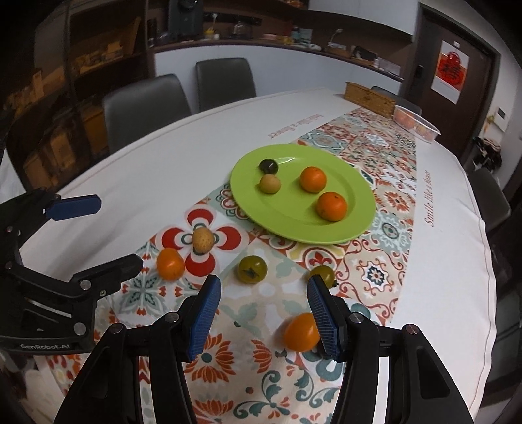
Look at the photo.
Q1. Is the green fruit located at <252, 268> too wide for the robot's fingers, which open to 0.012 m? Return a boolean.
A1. true

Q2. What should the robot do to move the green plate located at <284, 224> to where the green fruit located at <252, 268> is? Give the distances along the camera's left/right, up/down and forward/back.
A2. left: 0.034 m, down: 0.041 m and back: 0.046 m

